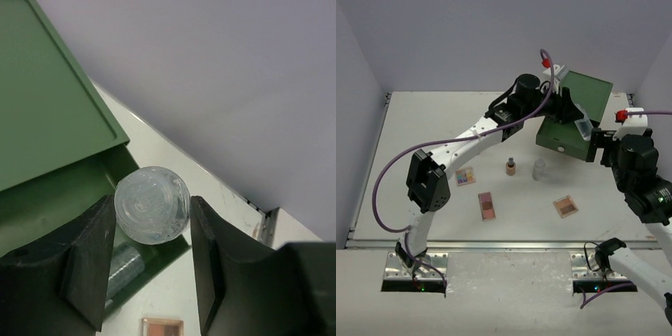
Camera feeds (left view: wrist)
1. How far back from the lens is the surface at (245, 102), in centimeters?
Approximately 52.2cm.
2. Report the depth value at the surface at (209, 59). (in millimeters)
Approximately 496mm.
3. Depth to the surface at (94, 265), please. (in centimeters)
Approximately 10.0cm.
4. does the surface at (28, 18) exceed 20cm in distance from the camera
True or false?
True.
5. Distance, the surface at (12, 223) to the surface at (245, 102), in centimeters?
Approximately 43.5cm.
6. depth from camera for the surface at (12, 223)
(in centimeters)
Approximately 25.2cm.
